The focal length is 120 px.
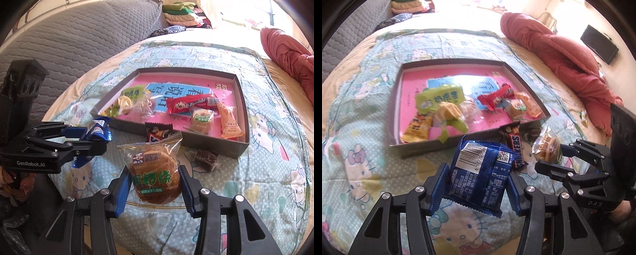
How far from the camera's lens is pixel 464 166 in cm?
10.3

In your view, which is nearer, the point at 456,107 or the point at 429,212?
the point at 429,212

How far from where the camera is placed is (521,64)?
1.433 ft

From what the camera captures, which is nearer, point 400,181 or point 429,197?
point 429,197

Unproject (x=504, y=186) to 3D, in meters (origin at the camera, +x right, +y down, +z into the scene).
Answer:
(0.024, 0.045, 0.096)

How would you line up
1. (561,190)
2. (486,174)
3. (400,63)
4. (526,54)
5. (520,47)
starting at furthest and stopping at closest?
(520,47)
(526,54)
(400,63)
(561,190)
(486,174)

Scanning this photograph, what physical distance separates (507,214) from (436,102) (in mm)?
190

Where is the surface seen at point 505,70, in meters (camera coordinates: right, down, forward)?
(0.088, -0.198, 0.328)

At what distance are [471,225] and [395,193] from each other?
10.8 centimetres

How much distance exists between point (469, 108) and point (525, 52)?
674mm

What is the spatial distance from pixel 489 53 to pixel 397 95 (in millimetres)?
384

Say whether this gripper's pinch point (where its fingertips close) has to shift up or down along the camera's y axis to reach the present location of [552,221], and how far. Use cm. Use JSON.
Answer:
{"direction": "down", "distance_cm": 2.7}

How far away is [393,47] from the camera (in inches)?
11.64

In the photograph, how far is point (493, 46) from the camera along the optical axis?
0.47 metres

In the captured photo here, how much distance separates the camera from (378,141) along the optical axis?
5.68 inches

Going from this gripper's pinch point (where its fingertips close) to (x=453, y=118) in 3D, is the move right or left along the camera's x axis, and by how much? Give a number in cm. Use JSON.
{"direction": "left", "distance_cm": 2.9}

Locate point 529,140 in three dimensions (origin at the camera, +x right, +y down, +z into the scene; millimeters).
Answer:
(105, 11, 225)

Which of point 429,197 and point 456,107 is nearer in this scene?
point 429,197

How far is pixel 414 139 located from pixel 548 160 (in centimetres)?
18.0

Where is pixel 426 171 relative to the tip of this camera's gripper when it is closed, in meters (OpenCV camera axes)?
(-0.068, 0.015, 0.018)

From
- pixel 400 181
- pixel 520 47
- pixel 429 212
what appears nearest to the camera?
pixel 429 212

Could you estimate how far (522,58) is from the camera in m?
0.48

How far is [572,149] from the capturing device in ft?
0.47

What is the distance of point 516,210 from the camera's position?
66mm

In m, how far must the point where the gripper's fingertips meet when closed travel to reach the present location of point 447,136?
0.05

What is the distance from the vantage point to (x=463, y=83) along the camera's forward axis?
257 millimetres

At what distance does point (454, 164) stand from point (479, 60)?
30.5 centimetres
